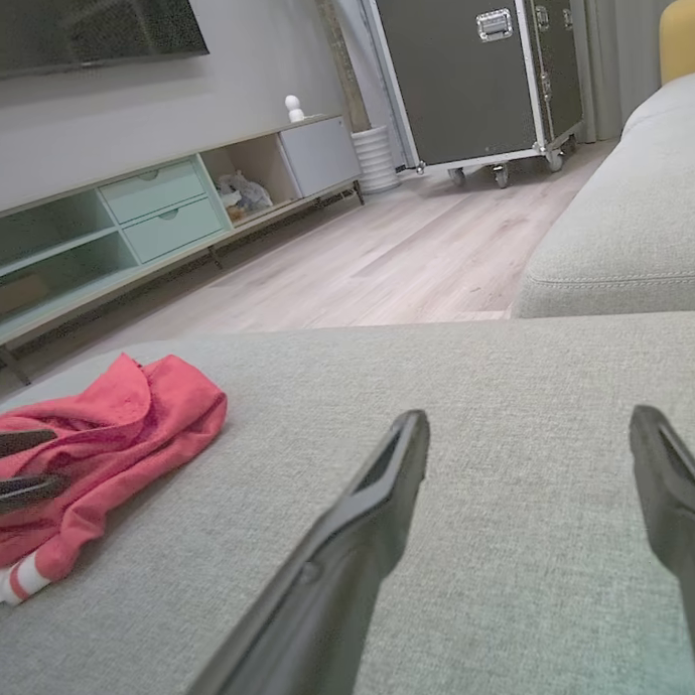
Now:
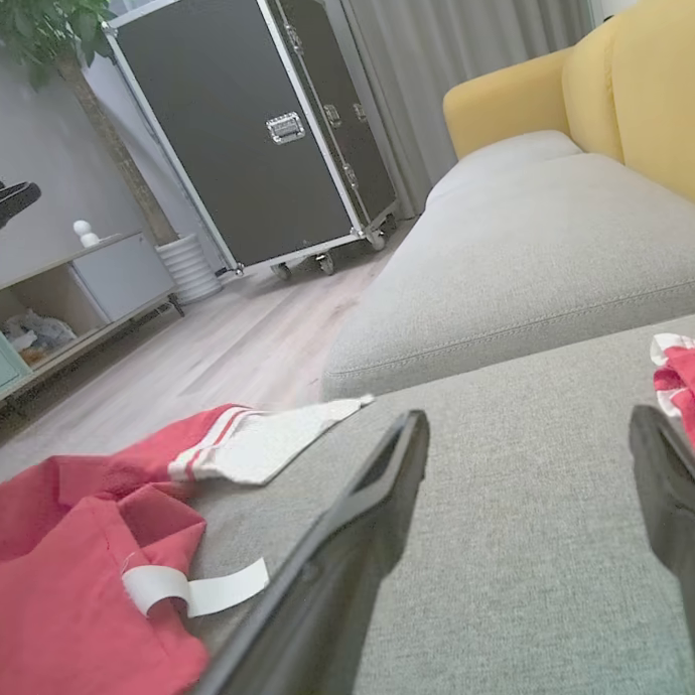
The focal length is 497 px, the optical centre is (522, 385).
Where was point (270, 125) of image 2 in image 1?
[479, 20]
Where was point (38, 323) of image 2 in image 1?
[244, 185]
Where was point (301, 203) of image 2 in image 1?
[493, 108]
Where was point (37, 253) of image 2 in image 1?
[252, 119]
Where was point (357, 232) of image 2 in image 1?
[539, 147]
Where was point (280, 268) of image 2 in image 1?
[457, 173]
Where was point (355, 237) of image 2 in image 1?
[535, 152]
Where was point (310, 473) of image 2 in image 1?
[563, 385]
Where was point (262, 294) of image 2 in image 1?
[435, 196]
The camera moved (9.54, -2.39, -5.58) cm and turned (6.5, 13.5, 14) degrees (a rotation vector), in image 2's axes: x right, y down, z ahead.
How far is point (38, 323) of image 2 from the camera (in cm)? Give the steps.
Same point in image 1: (244, 185)
Lens distortion: too large to triangulate
Depth by eye ≈ 207.6 cm
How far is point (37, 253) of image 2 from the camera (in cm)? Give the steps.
Same point in image 1: (252, 119)
Lens distortion: too large to triangulate
Depth by eye ≈ 227.8 cm
